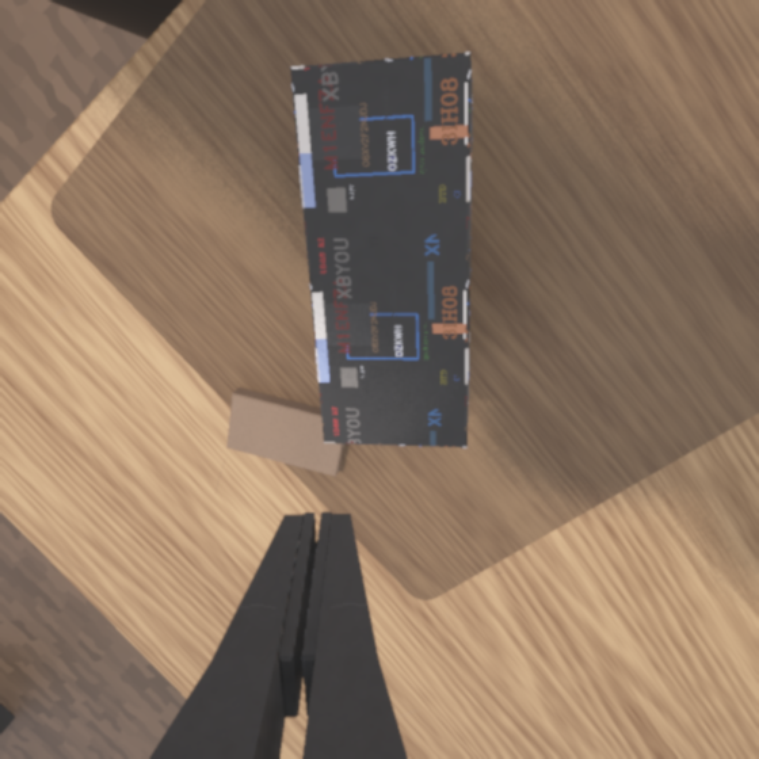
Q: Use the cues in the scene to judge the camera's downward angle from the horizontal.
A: 67°
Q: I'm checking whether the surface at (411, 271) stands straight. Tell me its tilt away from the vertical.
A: 90°
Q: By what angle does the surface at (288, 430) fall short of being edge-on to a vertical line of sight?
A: 90°
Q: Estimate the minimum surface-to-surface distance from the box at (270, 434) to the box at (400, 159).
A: 4 centimeters
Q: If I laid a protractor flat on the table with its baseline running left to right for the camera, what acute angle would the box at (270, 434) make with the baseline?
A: 11°
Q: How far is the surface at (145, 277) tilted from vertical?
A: 90°
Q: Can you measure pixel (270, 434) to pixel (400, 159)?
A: 19 centimeters
